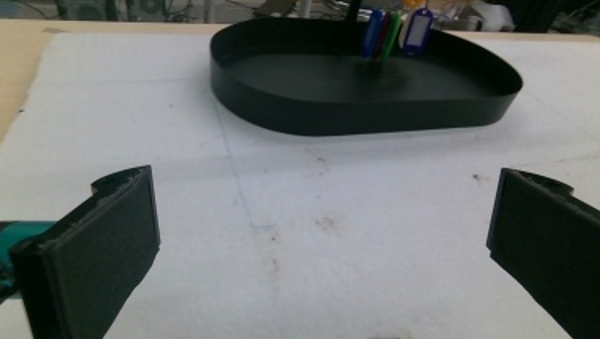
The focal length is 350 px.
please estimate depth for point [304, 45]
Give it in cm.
About 37.2 cm

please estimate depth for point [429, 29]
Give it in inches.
About 13.6 in

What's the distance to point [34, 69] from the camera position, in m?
About 0.297 m

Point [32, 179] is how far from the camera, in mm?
About 190 mm

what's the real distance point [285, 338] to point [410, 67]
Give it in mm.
About 322 mm

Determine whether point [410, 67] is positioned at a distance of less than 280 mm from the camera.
No

